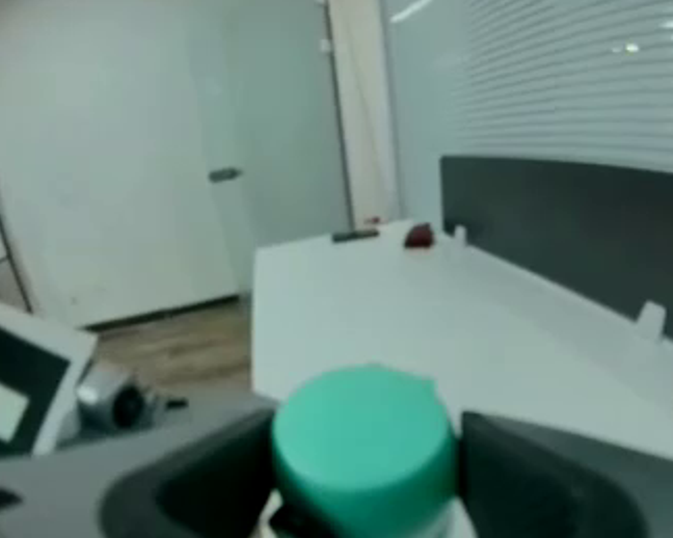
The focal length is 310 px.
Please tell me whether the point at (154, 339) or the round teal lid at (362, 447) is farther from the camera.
The point at (154, 339)
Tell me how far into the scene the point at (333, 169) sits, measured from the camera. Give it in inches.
Approximately 82.8 in
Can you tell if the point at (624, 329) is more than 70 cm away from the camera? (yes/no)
No
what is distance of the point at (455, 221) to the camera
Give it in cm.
Approximately 85.8 cm
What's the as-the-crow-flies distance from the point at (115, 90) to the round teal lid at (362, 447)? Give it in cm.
Approximately 269.4 cm
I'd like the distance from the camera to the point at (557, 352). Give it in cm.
Approximately 38.9 cm
